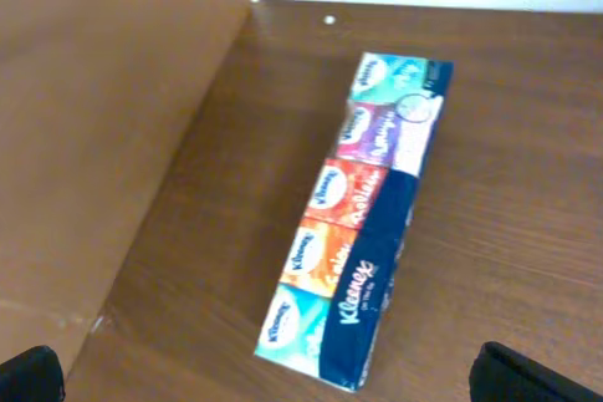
The true width of the orange packet seen at [322, 243] is 0.042 m.
Along the camera's viewing axis, the orange packet seen at [322, 243] is 0.295 m out.
